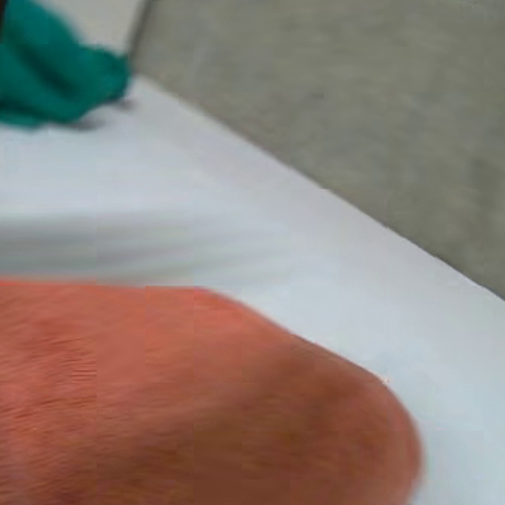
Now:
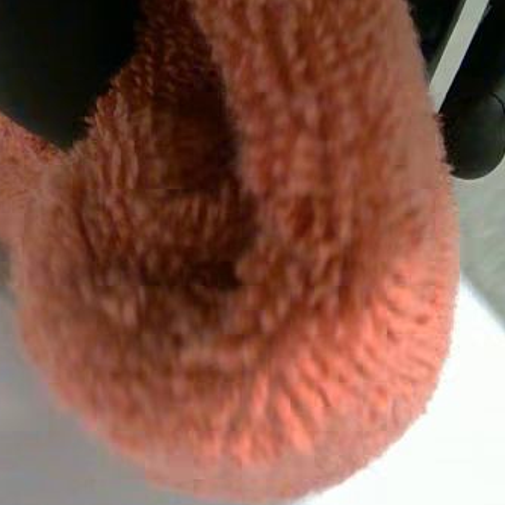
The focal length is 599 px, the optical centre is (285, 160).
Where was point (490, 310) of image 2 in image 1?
out of view
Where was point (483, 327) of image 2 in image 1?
out of view
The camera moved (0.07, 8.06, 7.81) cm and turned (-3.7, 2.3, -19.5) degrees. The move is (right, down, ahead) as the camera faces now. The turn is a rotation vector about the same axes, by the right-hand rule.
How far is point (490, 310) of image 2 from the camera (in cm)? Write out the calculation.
Same point in image 1: out of view, so can't triangulate
Depth: about 53.9 cm
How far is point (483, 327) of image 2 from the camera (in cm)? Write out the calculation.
Same point in image 1: out of view, so can't triangulate
Depth: about 47.3 cm
